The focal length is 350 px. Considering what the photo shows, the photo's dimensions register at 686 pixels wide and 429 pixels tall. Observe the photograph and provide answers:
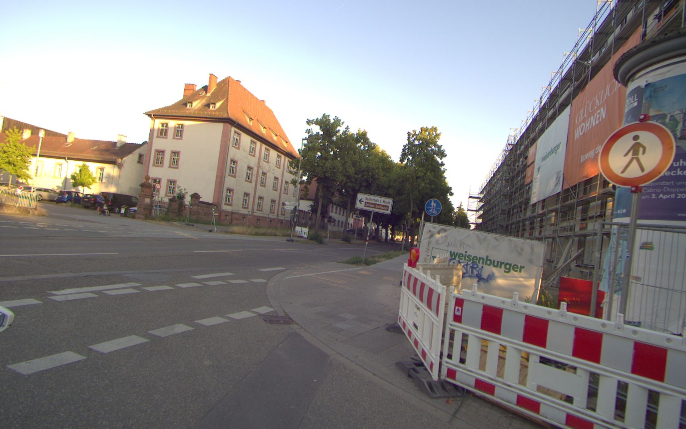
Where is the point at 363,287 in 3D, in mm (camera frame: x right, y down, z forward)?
(504, 1651, 9485)

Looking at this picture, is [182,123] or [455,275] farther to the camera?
[182,123]

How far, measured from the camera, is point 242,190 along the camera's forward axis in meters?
44.2

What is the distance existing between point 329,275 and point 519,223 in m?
37.5

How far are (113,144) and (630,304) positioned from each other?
5670 cm

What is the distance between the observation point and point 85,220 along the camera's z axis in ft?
67.2

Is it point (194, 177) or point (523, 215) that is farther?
point (194, 177)

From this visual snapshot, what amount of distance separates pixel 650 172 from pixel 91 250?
39.2ft

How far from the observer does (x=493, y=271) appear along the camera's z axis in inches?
375

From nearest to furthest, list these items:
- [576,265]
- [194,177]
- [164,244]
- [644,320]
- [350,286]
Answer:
1. [644,320]
2. [350,286]
3. [164,244]
4. [576,265]
5. [194,177]

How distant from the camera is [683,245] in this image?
3.92m

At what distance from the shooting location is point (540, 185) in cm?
3033

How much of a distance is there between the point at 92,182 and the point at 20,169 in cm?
1209

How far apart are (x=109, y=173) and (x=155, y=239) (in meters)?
35.7

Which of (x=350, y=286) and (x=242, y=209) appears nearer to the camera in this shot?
(x=350, y=286)

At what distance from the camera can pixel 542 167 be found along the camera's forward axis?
99.9 feet

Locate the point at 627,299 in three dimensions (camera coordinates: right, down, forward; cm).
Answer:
(343, 87, 426)

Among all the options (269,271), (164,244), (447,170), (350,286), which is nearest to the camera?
(350,286)

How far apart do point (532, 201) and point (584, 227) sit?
10330 millimetres

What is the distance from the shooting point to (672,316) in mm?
3872

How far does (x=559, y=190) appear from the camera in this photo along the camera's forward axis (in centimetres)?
2533

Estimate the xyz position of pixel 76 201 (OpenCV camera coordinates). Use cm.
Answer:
(-2975, -244, 3912)

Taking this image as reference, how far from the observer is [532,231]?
120ft
